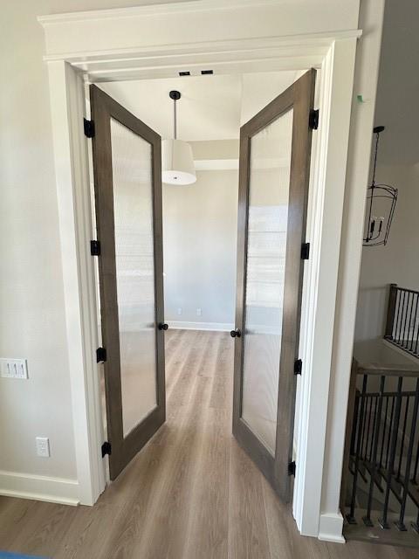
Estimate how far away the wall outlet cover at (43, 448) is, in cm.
157.5
